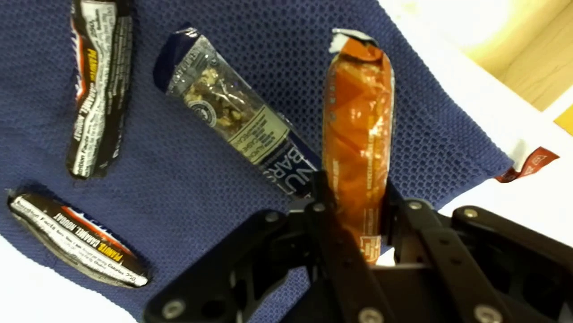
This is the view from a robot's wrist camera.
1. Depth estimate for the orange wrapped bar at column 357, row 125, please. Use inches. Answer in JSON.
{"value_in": 5.1}
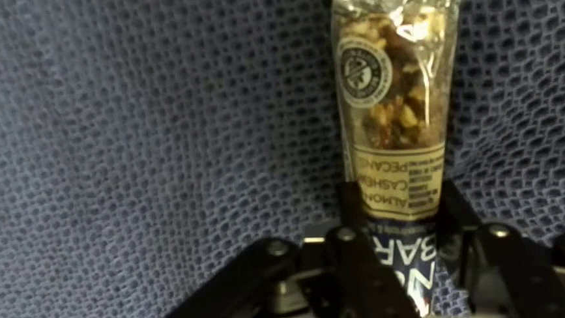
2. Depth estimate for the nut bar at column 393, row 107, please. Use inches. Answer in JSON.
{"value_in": 5.3}
